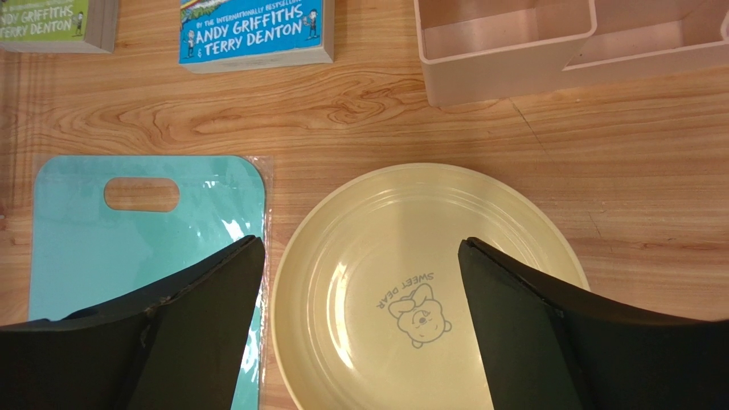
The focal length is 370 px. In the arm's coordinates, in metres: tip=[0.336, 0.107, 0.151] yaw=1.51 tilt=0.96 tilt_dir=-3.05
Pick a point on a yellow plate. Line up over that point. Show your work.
Yellow plate: pixel (385, 213)
Going straight down, the gripper lands at: (397, 237)
Offset right in the image ≈ -0.008 m
Offset up in the image ≈ 0.017 m
Image right, in the arm's axes = (cos(yaw), sin(yaw)) = (cos(1.51), sin(1.51)) = (0.061, 0.998)
Image up, in the arm's axes = (-sin(yaw), cos(yaw)) = (-0.998, 0.061)
Move = offset right · image right + offset up · image up = -0.008 · (0.061, 0.998) + 0.017 · (-0.998, 0.061) = (-0.017, -0.007) m
New position = tip + move = (0.336, 0.107) + (-0.017, -0.007) = (0.319, 0.100) m
Length of the move = √((-0.017)² + (-0.007)²) = 0.018 m
Lined up before moving (within 0.02 m)? 0.018 < 0.02, so yes
